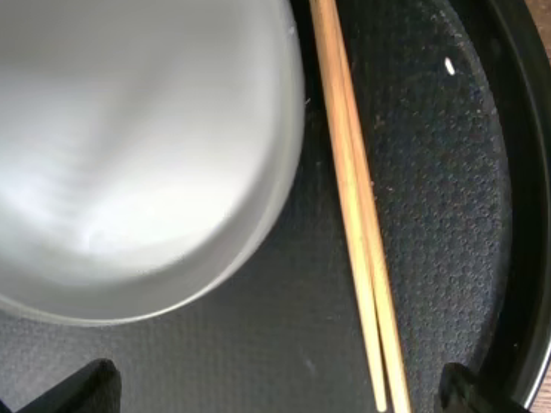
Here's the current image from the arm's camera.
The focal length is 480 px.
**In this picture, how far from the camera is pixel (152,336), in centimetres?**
The depth is 24.2 centimetres.

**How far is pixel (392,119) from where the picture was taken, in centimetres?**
18.4 centimetres.

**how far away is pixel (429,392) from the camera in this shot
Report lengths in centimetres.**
20.0 centimetres, roughly.

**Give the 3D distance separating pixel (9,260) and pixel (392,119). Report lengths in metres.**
I'd say 0.187 metres.

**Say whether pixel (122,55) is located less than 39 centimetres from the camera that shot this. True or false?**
True

